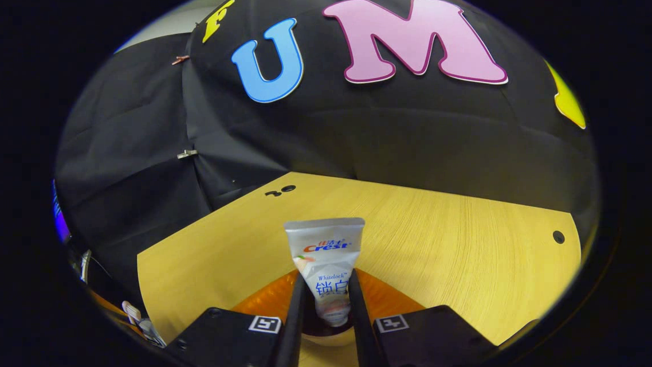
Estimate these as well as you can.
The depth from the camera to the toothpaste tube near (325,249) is 107 mm.
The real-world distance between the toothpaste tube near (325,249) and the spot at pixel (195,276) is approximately 346 mm.
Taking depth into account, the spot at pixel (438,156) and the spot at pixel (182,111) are 1100 mm apart.
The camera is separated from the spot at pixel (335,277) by 107 mm.
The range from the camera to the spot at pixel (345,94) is 411 mm.
